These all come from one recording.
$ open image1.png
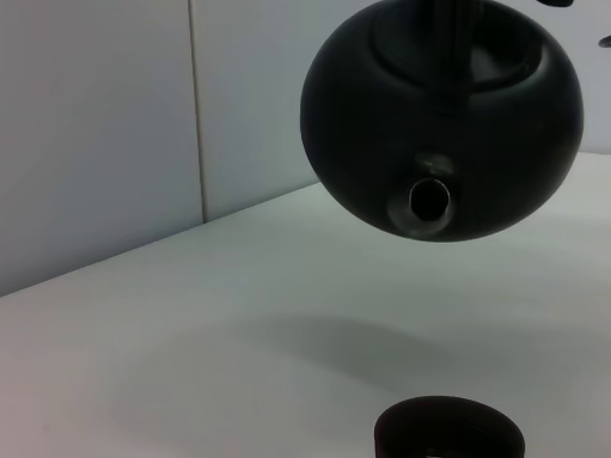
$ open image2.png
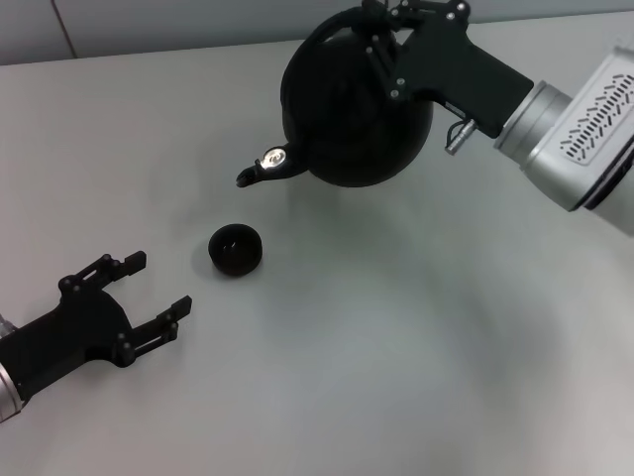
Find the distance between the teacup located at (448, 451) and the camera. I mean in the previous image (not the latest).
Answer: ~0.282 m.
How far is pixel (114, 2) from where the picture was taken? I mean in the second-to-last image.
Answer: ~0.503 m.
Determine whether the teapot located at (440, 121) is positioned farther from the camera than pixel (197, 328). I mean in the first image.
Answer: Nope.
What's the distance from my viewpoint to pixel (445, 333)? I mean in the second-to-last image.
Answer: ~0.401 m.
